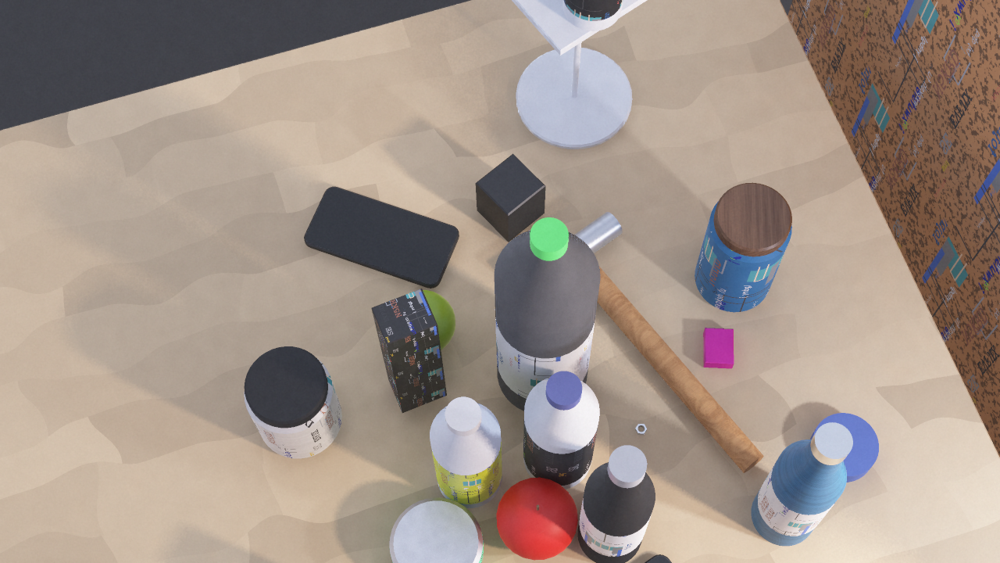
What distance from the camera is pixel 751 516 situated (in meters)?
1.333

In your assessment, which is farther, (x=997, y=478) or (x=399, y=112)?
(x=399, y=112)

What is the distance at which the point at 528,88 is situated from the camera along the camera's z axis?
151.4 cm

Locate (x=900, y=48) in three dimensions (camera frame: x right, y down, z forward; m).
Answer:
(0.434, -0.252, 1.550)

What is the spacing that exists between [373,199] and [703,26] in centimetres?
41.0

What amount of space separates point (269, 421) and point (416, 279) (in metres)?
0.235

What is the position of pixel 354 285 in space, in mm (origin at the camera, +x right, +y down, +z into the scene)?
(-146, 4, 1434)

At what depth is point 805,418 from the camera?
4.507ft

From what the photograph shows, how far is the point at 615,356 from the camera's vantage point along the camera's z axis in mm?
1401

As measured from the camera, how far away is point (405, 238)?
4.741 ft

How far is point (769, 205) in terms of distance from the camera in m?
1.305

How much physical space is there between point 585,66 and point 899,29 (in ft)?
1.120

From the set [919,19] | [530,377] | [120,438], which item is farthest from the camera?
[919,19]

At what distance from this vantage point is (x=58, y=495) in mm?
1350

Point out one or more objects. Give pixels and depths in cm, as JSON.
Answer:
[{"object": "bottle", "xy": [802, 485], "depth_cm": 118.2}, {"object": "phone", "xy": [382, 237], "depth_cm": 144.6}]

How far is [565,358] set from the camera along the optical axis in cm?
124.5

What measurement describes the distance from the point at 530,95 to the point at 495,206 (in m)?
0.166

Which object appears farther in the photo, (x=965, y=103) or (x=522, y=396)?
(x=965, y=103)
